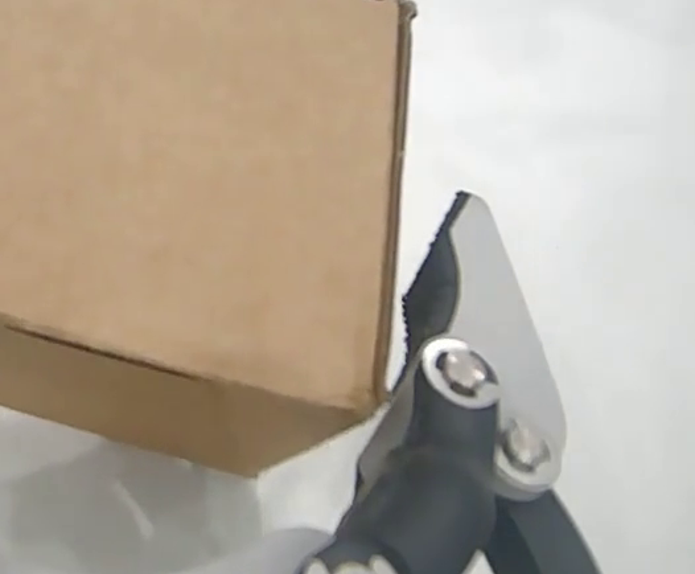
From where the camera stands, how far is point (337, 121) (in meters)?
0.108

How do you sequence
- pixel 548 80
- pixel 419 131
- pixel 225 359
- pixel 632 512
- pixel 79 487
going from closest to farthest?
1. pixel 225 359
2. pixel 79 487
3. pixel 632 512
4. pixel 419 131
5. pixel 548 80

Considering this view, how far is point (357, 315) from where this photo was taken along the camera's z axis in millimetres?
95

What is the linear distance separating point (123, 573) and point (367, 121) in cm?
10.9

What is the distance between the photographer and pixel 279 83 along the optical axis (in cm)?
10.8

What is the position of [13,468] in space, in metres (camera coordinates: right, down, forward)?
(-0.074, 0.044, 0.139)

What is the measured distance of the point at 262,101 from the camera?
0.105 m

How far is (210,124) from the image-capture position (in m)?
0.099

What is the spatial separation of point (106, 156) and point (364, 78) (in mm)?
49

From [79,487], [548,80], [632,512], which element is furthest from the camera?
[548,80]

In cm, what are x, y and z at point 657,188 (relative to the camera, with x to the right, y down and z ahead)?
(9.5, -3.2, 23.5)

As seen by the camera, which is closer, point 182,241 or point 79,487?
point 182,241

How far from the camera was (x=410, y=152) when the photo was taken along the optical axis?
209 mm

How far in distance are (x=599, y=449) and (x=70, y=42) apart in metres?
0.162

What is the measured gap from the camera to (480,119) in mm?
224

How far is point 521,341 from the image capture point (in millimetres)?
107

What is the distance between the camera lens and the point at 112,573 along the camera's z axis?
0.461 feet

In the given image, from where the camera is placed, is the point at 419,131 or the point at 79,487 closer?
the point at 79,487

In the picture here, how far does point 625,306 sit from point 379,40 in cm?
12.5

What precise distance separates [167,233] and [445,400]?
42 mm

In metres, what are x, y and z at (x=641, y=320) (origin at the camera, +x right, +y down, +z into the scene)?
(0.078, 0.008, 0.212)

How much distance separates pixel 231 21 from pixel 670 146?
0.182 meters
